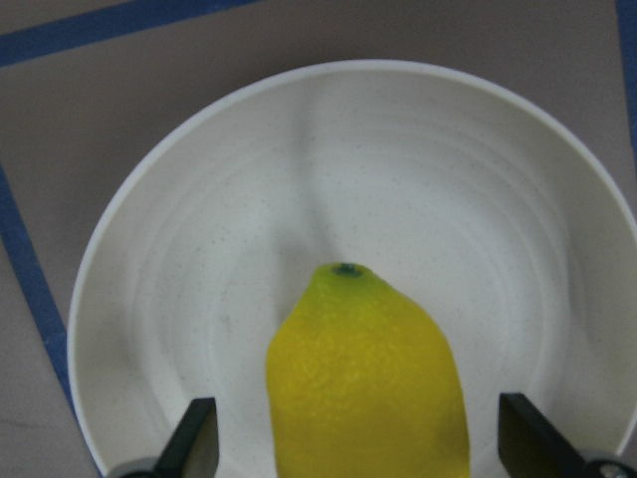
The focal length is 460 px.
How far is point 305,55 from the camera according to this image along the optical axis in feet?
0.523

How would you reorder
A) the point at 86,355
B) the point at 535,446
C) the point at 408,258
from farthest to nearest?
the point at 408,258
the point at 86,355
the point at 535,446

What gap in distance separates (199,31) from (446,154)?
9.4 cm

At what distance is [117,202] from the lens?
14.0 cm

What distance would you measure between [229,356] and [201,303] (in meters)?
0.023

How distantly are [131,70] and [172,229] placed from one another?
5.6 centimetres

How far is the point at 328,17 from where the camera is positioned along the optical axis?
0.514 ft

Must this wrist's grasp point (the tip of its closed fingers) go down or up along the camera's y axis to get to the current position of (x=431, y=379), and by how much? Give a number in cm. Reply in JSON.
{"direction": "up", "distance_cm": 2.0}

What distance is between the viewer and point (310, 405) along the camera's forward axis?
121mm

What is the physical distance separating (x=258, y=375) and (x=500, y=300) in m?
0.097

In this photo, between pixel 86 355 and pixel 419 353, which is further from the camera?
pixel 86 355

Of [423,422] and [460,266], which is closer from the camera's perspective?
[423,422]

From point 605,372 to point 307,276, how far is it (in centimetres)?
11.5

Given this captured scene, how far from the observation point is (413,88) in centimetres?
14.4

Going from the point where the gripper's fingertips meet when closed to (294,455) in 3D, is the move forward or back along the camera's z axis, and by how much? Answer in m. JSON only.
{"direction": "back", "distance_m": 0.036}

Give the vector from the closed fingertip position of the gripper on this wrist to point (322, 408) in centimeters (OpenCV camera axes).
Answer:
(-1.1, -1.4, -4.0)

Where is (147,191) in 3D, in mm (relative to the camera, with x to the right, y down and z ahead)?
(-54, -15, 144)

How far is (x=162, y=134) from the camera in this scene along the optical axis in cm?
16.3

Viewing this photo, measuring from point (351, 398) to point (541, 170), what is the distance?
0.099 m

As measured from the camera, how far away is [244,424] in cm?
18.3

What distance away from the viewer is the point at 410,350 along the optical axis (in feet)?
0.405

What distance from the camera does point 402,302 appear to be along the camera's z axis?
0.134 meters

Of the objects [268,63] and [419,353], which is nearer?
[419,353]

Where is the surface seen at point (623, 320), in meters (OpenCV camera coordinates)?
(0.107, 0.029, 0.162)

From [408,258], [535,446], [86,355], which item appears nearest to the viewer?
[535,446]

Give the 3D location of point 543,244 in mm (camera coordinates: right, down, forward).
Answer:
(82, 2, 169)

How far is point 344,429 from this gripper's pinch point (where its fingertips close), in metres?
0.043
